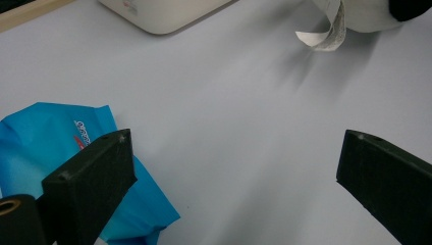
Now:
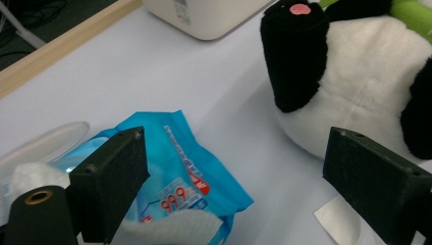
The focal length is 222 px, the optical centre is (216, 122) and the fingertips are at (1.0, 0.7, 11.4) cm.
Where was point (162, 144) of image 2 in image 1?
[61, 143]
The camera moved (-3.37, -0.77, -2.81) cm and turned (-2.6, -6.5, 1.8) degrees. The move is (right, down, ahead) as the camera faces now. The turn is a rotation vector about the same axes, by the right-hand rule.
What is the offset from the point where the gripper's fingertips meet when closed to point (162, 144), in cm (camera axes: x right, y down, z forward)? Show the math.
Match in image 1: (61, 143)
Lens distortion: small
With the camera's turn undone = (61, 143) rotated by (2.6, 6.5, -1.8) degrees = (97, 136)
Parallax in x = 97 - 162 = -65 px
Pixels from centre = 97 - 216 = -119 px
Depth = (focal length · move right - pixels from centre · move ahead) / parallax = (222 · (-3.37) - (-119) · (-2.81)) / (-65) = (-748.14 - 334.39) / (-65) = -1082.53 / (-65) = 16.7 cm
Right of the camera = (x - centre x) · depth / focal length = (162 - 216) · 16.7 / 222 = -4.1 cm
Down from the camera = (y - centre y) · depth / focal length = (144 - 122) · 16.7 / 222 = 1.7 cm
From the fingertips = (right, down, depth) - fingertips = (-4.1, 1.7, 16.7) - (1.0, 0.7, 11.4) = (-5.1, 1.0, 5.3) cm
Between the fingers? no
